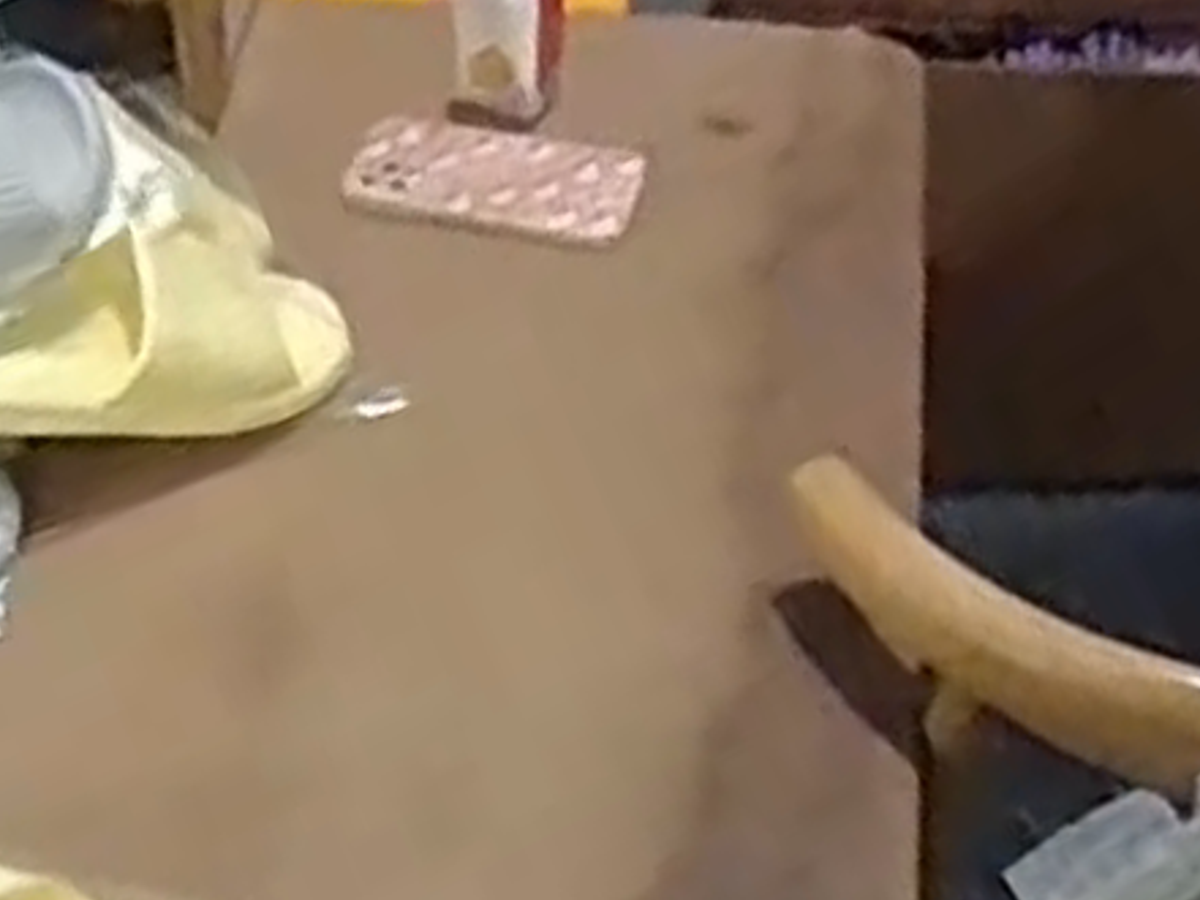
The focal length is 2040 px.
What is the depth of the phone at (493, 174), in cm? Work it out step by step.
Opposite edges: (351, 157), (640, 205)
Actual size parallel to the image plane ≈ 16.1 cm
Size in pixels = √((640 - 351)² + (205 - 157)²) = 293 px
Distance from the camera = focal length · actual size / size in pixels = 2040 · 16.1 / 293 = 112.1 cm
